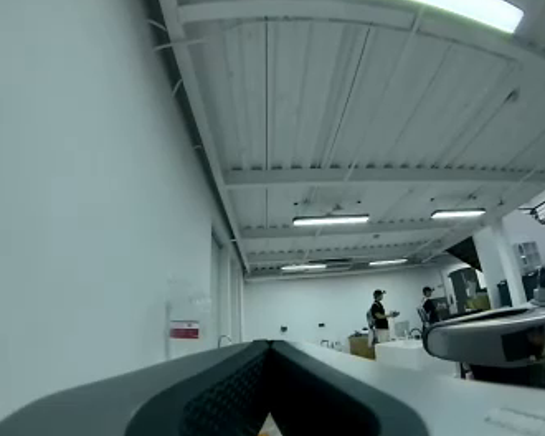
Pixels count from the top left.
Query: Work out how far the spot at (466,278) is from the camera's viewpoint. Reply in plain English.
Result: 5.19 metres, roughly.
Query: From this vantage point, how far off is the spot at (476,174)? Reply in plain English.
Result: Depth: 3.09 metres.
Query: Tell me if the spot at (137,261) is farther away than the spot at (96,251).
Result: yes
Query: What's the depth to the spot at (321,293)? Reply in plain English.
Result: Depth: 5.33 metres.
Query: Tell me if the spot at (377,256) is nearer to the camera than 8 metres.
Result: yes
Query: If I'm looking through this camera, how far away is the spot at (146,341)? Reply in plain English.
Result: Close to 1.09 metres.
